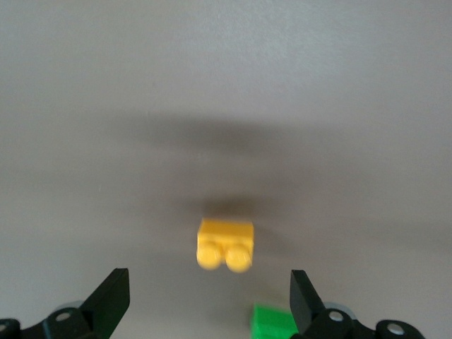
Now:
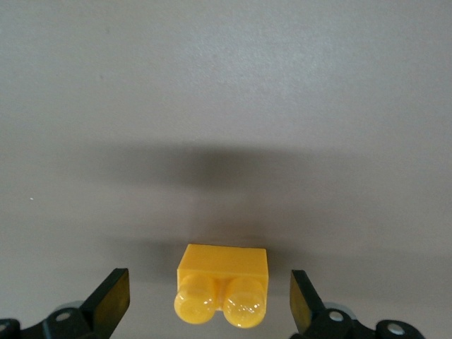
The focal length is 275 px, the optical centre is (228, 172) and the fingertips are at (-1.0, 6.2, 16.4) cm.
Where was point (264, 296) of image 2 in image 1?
[251, 255]
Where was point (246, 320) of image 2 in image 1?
[240, 268]
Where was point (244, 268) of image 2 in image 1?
[239, 237]
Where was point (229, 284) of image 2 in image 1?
[230, 247]
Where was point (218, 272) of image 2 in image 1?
[223, 239]
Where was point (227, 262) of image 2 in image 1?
[228, 233]
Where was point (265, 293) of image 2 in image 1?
[251, 252]
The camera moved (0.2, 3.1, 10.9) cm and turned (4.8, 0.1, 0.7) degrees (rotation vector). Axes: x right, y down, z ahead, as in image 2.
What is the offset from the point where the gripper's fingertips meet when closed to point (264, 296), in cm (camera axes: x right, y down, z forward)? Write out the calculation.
In image 1: (251, 255)
Lens distortion: small, but the parallax is too slight for a reliable depth
Depth by eye: about 18.3 cm
Right of the camera = (x - centre x) * depth / focal length = (264 - 228) * 18.3 / 275 = 2.4 cm
Down from the camera = (y - centre y) * depth / focal length = (296 - 172) * 18.3 / 275 = 8.3 cm
Offset = (right, down, depth) - fingertips = (2.4, 8.3, 18.3) - (-1.0, 6.2, 16.4) = (3.4, 2.1, 1.9) cm
Would the fingertips close on that exact spot? no
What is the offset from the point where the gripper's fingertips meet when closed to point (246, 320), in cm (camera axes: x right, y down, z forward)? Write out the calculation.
In image 1: (240, 268)
Lens distortion: small, but the parallax is too slight for a reliable depth
Depth by eye: about 17.8 cm
Right of the camera = (x - centre x) * depth / focal length = (246 - 228) * 17.8 / 275 = 1.2 cm
Down from the camera = (y - centre y) * depth / focal length = (320 - 172) * 17.8 / 275 = 9.6 cm
Offset = (right, down, depth) - fingertips = (1.2, 9.6, 17.8) - (-1.0, 6.2, 16.4) = (2.2, 3.4, 1.4) cm
Would the fingertips close on that exact spot? no
